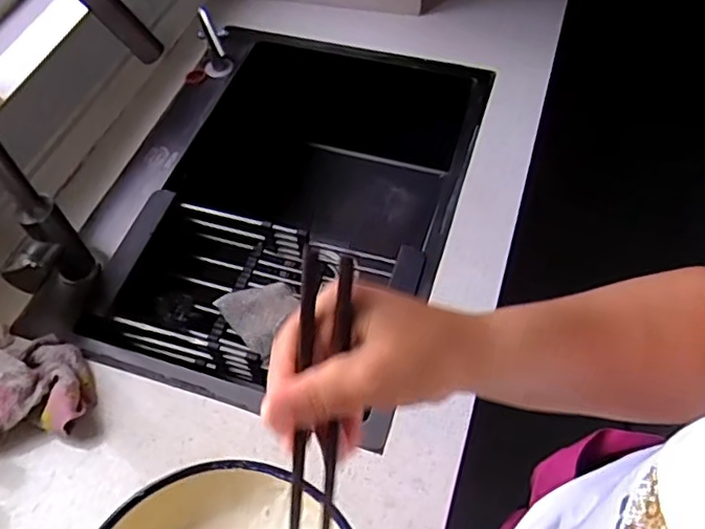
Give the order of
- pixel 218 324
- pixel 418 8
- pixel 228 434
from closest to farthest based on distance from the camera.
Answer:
pixel 228 434 < pixel 218 324 < pixel 418 8

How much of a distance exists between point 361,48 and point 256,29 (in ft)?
0.71

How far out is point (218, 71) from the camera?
3.510 ft

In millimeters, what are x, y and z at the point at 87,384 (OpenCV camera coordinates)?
(-301, 136, 715)

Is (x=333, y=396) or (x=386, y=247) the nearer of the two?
(x=333, y=396)

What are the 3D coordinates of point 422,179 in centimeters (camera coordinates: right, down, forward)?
(13.3, -16.2, 120.1)

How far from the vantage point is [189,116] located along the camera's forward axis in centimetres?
100.2

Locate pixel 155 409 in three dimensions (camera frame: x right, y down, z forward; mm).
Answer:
(-221, 161, 708)

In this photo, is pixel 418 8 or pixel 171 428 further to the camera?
pixel 418 8

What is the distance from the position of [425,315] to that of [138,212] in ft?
2.17

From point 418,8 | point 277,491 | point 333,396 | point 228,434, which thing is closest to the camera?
point 333,396

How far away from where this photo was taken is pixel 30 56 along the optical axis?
32.83 inches

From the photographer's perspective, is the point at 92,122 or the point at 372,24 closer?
the point at 92,122

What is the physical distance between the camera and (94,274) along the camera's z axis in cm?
81.5

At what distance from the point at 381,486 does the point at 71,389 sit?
1.147ft

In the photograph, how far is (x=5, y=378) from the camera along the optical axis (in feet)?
2.19

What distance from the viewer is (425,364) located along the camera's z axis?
0.32 m

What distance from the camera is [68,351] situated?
722 mm

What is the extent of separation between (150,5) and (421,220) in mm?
605

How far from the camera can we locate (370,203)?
45.49 inches

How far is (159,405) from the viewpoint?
2.325 feet

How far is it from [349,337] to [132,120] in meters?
0.82

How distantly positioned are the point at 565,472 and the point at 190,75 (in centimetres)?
85.6
